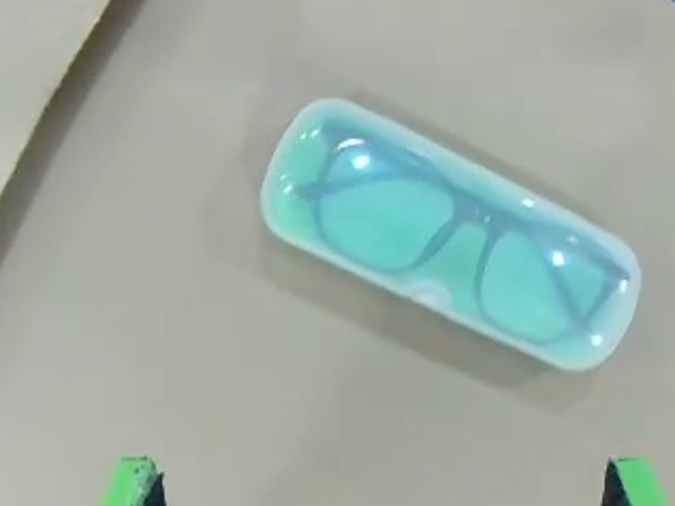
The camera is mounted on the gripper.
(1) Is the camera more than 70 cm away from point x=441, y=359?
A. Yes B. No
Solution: B
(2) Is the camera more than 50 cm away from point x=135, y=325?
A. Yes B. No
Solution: B
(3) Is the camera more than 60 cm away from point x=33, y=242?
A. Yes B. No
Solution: B
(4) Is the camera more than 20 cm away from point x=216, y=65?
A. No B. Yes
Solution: B
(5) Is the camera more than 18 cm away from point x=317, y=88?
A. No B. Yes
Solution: B
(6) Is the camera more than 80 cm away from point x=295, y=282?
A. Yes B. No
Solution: B
